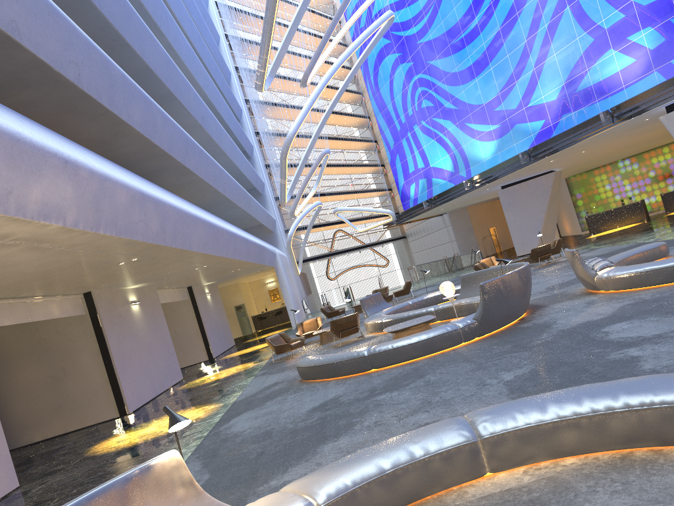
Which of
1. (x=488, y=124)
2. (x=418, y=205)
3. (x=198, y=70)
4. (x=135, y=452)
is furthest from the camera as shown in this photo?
(x=418, y=205)

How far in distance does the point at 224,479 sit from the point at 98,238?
13.7 feet

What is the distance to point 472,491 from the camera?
4.41 metres

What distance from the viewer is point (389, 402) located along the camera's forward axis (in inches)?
315

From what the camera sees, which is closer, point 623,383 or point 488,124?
point 623,383

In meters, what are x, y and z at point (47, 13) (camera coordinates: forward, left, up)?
(8.14, 4.05, 3.62)

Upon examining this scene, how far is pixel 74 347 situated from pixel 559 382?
1307 centimetres

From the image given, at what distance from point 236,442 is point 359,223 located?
48.5 meters

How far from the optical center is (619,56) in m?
21.3

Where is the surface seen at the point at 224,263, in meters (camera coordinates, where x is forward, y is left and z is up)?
(19.90, 3.83, 0.33)

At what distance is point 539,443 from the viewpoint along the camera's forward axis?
443 cm

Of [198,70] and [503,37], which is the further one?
[503,37]

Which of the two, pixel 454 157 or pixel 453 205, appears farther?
pixel 453 205

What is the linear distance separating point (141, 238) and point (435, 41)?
26372 mm

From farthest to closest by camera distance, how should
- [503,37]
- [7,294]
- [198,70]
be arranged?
[503,37] > [198,70] > [7,294]

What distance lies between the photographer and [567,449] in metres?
4.39

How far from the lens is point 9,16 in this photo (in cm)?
731

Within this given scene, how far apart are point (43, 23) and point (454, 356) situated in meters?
7.98

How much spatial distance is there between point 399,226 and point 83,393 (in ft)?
153

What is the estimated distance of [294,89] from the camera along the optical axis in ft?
172

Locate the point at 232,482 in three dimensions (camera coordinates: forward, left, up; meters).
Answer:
(6.53, 1.17, -2.34)

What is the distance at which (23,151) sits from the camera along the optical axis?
612 centimetres

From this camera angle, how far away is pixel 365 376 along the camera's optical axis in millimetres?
10511
